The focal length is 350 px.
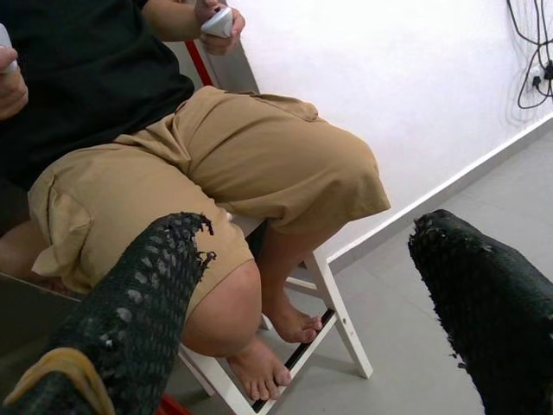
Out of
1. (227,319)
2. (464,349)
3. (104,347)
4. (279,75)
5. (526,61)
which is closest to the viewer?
(104,347)

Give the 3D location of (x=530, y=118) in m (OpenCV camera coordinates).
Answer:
(1.128, -0.364, 1.513)

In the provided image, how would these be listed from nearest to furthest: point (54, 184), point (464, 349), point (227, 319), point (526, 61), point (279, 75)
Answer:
point (464, 349), point (227, 319), point (54, 184), point (279, 75), point (526, 61)

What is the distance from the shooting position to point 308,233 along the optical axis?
566mm

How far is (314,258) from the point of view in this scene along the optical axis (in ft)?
2.56

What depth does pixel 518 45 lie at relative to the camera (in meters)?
1.34

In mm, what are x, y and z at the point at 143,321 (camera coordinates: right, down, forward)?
(-23, 21, 63)

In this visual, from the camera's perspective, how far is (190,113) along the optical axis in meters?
0.62

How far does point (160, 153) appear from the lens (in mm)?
579

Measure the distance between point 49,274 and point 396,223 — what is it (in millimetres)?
1228

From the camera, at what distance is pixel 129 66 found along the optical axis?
0.60m

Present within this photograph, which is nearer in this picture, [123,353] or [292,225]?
[123,353]

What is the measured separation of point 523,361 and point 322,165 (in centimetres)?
45.1

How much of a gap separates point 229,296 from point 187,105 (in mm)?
393

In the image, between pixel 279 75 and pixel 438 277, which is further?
pixel 279 75

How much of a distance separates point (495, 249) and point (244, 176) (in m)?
0.49

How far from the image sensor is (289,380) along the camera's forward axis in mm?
764

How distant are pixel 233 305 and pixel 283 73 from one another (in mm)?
815

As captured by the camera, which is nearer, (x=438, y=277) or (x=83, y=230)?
(x=438, y=277)

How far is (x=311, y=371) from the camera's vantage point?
1065 millimetres

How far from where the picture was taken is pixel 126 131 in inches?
23.16

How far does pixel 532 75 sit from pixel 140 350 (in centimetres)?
183.5

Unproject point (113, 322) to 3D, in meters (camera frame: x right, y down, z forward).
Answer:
(-0.026, 0.020, 0.058)
